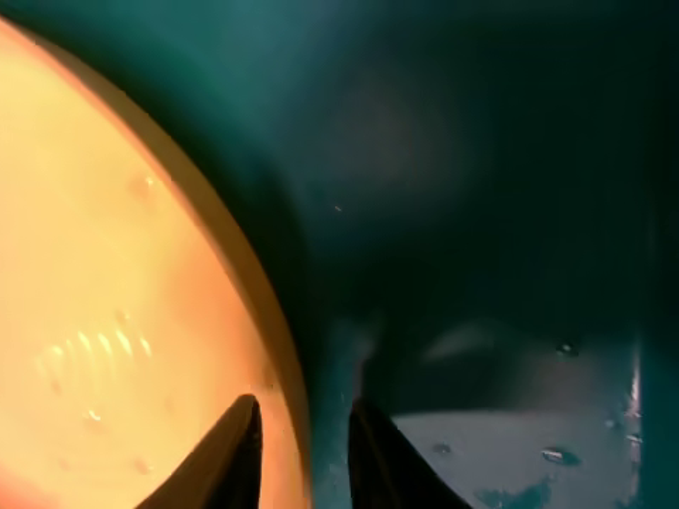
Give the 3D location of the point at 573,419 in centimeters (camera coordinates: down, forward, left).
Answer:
(3.1, 9.0, -4.4)

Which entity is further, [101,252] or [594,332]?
[101,252]

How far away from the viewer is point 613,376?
85 millimetres

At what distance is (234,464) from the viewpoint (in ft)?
0.222

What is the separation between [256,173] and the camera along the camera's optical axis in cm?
8.9

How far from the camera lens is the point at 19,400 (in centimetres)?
14.1

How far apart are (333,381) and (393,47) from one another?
0.224 ft

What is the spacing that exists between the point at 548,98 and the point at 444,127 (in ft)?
0.051

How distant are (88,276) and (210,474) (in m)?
0.071

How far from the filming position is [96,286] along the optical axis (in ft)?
0.360

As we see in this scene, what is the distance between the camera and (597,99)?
0.229 feet

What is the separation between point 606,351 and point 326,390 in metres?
0.055

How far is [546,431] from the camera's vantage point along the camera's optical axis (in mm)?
92

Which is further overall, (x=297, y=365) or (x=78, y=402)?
(x=78, y=402)

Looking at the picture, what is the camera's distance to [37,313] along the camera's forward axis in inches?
4.76

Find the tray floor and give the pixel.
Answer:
(492, 212)

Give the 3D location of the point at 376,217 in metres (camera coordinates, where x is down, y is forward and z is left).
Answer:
(-0.007, 0.085, -0.007)
